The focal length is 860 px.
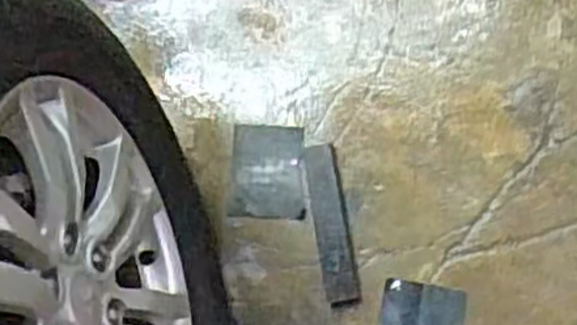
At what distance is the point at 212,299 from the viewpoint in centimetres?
120.6

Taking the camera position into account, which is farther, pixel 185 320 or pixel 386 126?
pixel 386 126

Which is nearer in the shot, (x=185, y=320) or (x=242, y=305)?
(x=185, y=320)

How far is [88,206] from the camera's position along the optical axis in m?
1.009

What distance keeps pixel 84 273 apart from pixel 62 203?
3.52 inches

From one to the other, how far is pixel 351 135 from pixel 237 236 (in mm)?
229

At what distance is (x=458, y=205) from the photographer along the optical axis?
1.263 metres

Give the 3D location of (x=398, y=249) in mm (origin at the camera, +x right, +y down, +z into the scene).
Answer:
(159, 126, 1254)

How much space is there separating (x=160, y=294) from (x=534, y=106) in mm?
598

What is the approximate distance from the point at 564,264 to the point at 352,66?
42.3 centimetres

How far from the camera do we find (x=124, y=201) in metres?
1.078

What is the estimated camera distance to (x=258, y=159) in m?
1.321

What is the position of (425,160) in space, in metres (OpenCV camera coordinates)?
(0.202, -0.003, 1.276)

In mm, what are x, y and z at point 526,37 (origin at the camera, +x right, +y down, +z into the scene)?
(352, -185, 1288)

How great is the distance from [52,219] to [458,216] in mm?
604

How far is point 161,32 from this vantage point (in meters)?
1.413

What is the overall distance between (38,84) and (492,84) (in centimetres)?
67.0

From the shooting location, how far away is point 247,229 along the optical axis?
1.306 m

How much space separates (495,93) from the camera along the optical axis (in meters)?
1.280

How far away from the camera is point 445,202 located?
1263 mm
